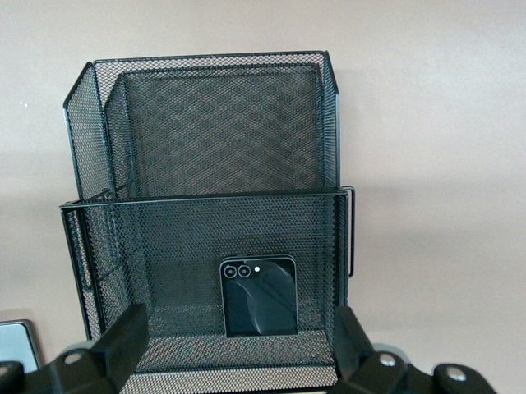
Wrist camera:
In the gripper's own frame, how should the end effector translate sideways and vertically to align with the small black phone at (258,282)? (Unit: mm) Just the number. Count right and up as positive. (6, -36)
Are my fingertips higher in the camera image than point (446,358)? yes
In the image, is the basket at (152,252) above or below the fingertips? above
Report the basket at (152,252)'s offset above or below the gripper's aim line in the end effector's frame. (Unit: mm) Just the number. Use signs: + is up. -46
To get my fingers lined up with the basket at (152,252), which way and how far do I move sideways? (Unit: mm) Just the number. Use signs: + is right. -141
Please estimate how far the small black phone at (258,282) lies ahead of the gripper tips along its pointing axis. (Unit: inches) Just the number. 5.2
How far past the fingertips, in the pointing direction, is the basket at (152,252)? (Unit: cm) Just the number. 26.9
